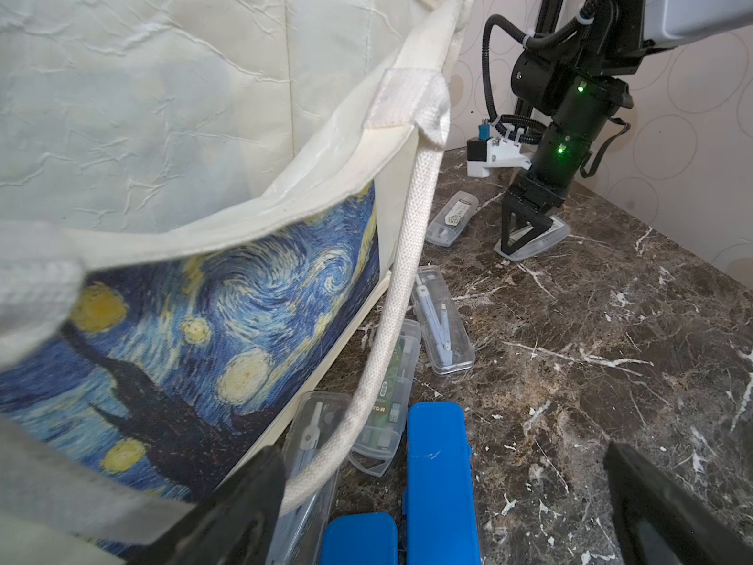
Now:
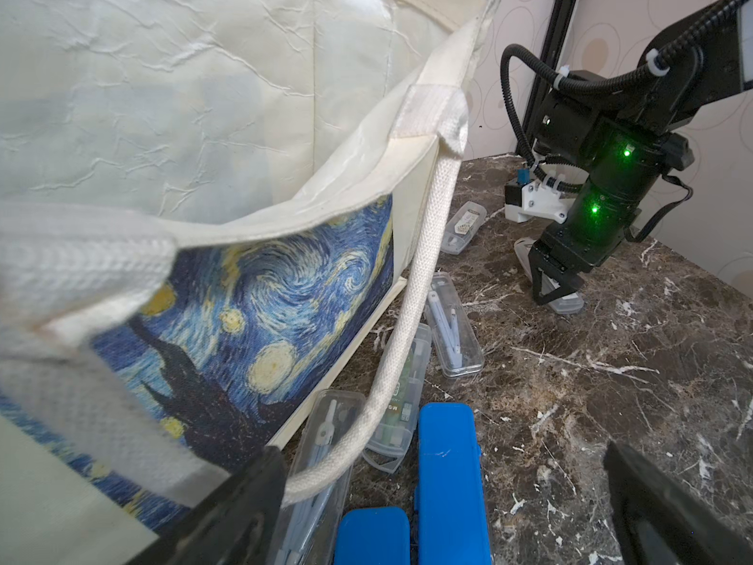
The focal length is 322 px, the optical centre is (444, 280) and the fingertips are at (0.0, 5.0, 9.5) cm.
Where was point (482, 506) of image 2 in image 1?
[473, 508]
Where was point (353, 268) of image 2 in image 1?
[332, 267]
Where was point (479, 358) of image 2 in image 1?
[470, 354]
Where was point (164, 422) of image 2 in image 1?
[121, 444]
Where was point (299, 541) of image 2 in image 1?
[283, 550]
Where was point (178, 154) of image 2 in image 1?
[141, 147]
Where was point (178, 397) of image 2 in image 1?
[136, 417]
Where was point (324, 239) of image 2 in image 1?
[300, 238]
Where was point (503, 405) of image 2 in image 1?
[495, 402]
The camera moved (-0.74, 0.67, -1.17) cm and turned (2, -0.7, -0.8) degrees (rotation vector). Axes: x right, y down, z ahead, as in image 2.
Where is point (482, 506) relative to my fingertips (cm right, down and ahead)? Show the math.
In image 1: (473, 508)
Lens distortion: small
Corrected for the turn = (473, 508) rotated by (-2, 0.7, 0.8) degrees = (474, 526)
Shift in y = 526 - 506 = 20 px
Pixels from centre = 526 - 280 = 246 px
Depth = (focal length × move down - pixels from centre × move ahead) / shift = (322 × 0.67 - 246 × (-1.17)) / 20 = (215.74 - (-287.82)) / 20 = 503.56 / 20 = 25.2 cm
Right of the camera ≈ 3.0 cm
Down from the camera ≈ 16.6 cm
From the fingertips = (right, down, depth) - fingertips = (3.0, 16.6, 25.2) - (0.0, 5.0, 9.5) = (3.0, 11.6, 15.7) cm
Between the fingers? no
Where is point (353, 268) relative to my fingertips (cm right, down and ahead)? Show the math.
In image 1: (332, 267)
Lens distortion: small
Corrected for the turn = (332, 267) rotated by (-2, 0.7, 0.8) degrees = (337, 277)
Shift in x = 337 - 353 = -16 px
Pixels from centre = 337 - 444 = -107 px
Depth = (focal length × move right - pixels from centre × move ahead) / shift = (322 × (-0.74) - (-107) × (-1.17)) / (-16) = (-238.28 - 125.19) / (-16) = -363.47 / (-16) = 22.7 cm
Right of the camera = (x - centre x) × depth / focal length = (353 - 444) × 22.7 / 322 = -6.4 cm
Down from the camera = (y - centre y) × depth / focal length = (268 - 280) × 22.7 / 322 = -0.8 cm
From the fingertips = (right, down, depth) - fingertips = (-6.4, -0.8, 22.7) - (0.0, 5.0, 9.5) = (-6.4, -5.8, 13.2) cm
Between the fingers? no
